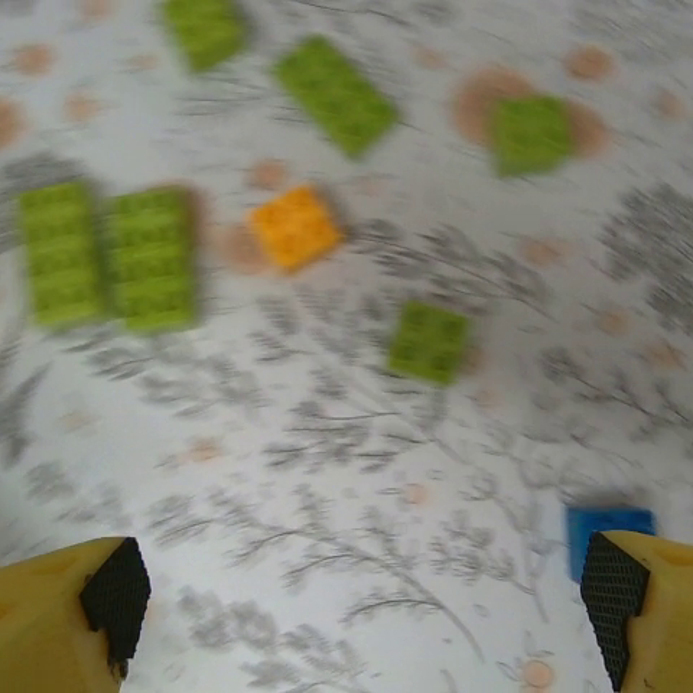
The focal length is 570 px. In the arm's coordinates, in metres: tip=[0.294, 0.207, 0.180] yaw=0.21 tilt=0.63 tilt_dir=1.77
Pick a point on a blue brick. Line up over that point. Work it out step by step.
Blue brick: at (605, 517)
Where the gripper would land: (360, 495)
Gap right in the picture ~ 0.103 m
Gap up in the picture ~ -0.011 m
Picture right, in the arm's axes = (cos(yaw), sin(yaw)) = (cos(0.21), sin(0.21)) = (0.978, 0.208)
Picture up, in the arm's axes = (-sin(yaw), cos(yaw)) = (-0.208, 0.978)
Move = gap right * picture right + gap up * picture up = 0.103 * (0.978, 0.208) + (-0.011) * (-0.208, 0.978) = (0.103, 0.011) m
New position = tip + move = (0.294, 0.207) + (0.103, 0.011) = (0.397, 0.218) m
Distance to move = sqrt(0.103**2 + 0.011**2) = 0.104 m
Lined up to begin with (within 0.02 m)? 0.104 >= 0.02, so no
